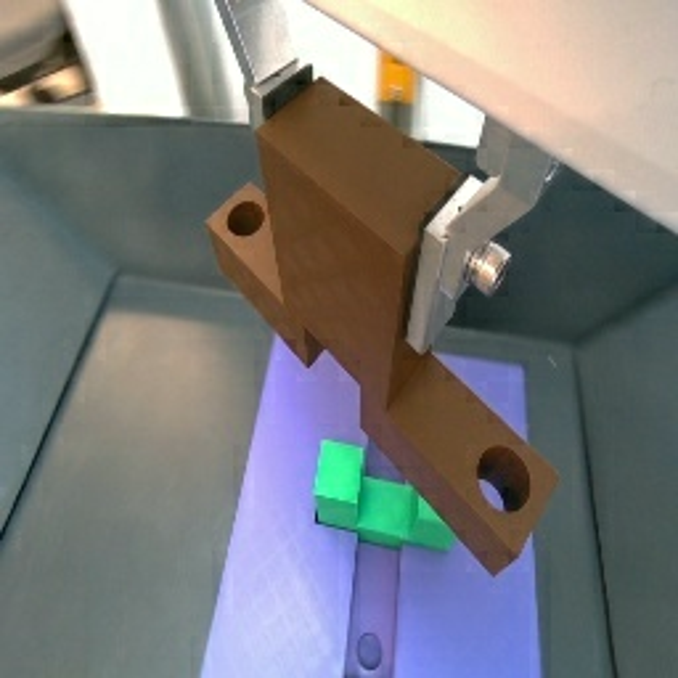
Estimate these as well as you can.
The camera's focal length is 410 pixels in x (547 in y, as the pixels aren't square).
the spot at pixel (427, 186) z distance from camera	11.7 cm.
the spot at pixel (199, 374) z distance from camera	44.2 cm.
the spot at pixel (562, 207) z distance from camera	35.7 cm.
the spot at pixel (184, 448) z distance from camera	40.9 cm.
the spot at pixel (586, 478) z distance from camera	38.2 cm.
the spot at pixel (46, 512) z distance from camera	38.9 cm.
